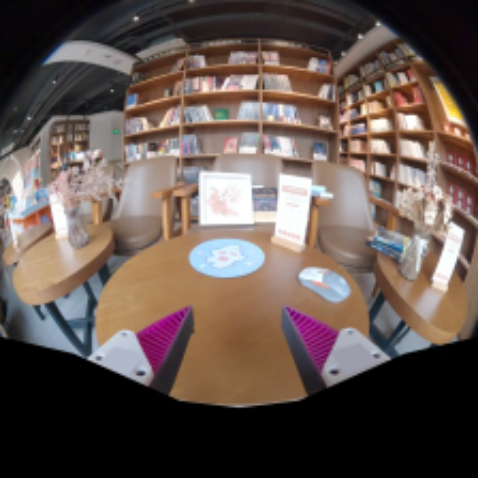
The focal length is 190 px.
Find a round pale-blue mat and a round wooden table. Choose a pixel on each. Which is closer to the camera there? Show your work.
Round pale-blue mat: at (227, 257), depth ≈ 50.0 cm
Round wooden table: at (235, 299), depth ≈ 35.1 cm
Compare the depths: 35.1 < 50.0
Answer: round wooden table
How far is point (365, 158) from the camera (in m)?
2.582
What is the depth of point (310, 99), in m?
1.498
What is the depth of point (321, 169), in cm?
107.2
